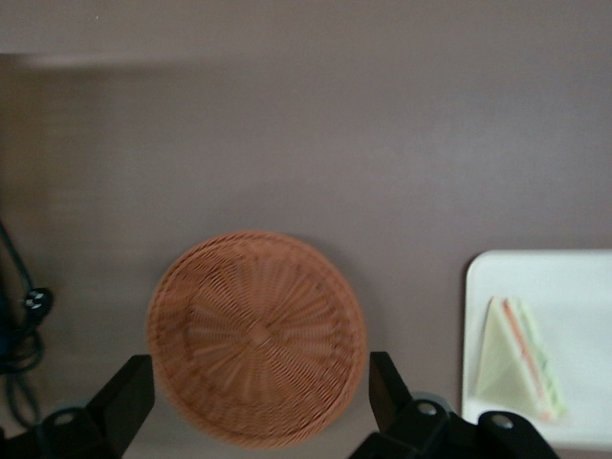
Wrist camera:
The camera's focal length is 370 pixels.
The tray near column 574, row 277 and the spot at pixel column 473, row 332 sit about 14.9 centimeters from each other.
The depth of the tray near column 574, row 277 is 49.0 centimeters.
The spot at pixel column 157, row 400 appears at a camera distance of 56.5 centimeters.
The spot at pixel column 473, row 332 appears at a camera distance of 50.7 centimeters.
